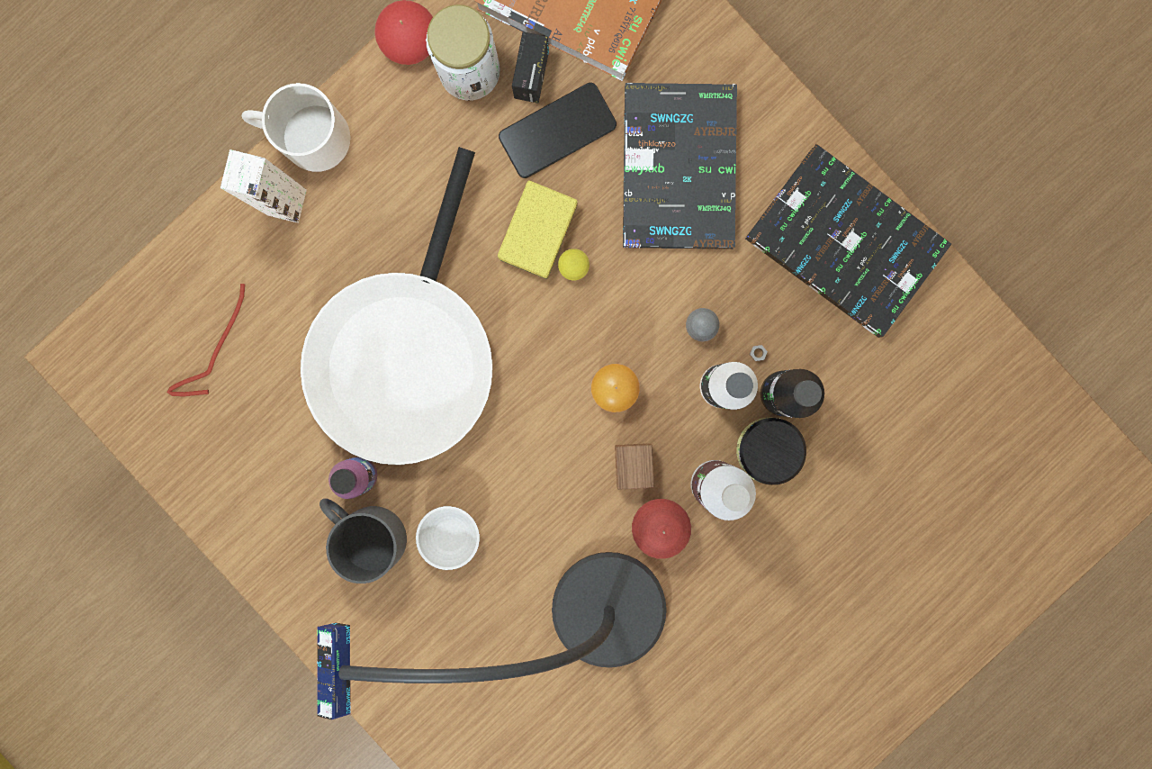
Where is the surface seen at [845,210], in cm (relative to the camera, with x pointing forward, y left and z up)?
(149.0, -34.2, 22.1)

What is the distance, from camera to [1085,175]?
2.163m

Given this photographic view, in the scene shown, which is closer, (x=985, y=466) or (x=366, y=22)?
(x=985, y=466)

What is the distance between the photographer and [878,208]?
1490mm

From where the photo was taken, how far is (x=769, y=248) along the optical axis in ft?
4.887

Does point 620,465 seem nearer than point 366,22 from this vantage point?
Yes

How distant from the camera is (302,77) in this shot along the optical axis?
2.161 m

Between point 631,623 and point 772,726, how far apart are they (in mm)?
228

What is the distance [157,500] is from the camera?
59.49 inches

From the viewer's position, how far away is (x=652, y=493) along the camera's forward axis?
1.512 meters

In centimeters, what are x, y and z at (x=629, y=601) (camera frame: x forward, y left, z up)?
(149.3, -6.8, -27.6)

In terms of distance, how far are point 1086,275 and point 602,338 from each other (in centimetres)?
112.4

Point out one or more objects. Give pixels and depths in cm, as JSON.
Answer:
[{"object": "book", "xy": [679, 166], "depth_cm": 149.6}]

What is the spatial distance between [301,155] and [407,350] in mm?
276

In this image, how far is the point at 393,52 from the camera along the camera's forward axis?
4.789ft

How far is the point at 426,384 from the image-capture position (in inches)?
59.40

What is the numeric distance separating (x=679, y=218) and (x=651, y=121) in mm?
129
